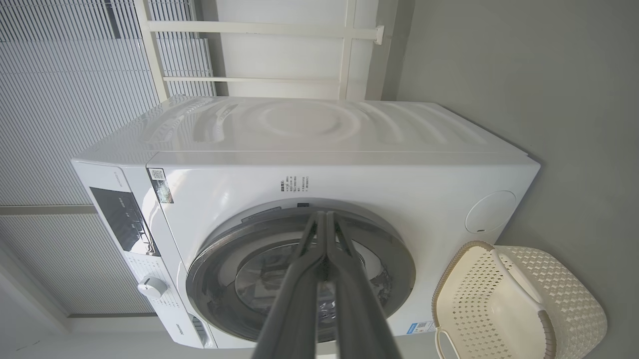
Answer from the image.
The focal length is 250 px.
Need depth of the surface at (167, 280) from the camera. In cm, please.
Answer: 51.2 cm
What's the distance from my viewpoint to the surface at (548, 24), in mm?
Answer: 404 mm
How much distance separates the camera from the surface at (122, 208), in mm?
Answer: 409 mm
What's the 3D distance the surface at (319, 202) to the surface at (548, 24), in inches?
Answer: 20.4 in
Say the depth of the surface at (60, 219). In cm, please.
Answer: 129.7 cm
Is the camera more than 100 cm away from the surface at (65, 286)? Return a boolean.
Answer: True
